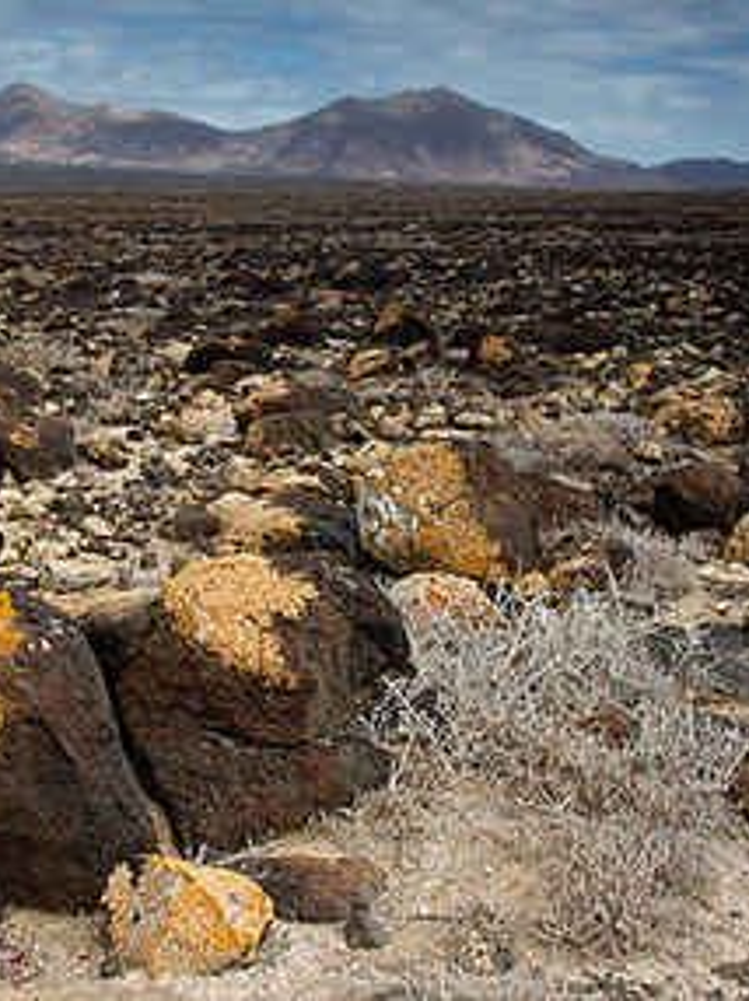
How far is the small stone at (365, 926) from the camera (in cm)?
303.0
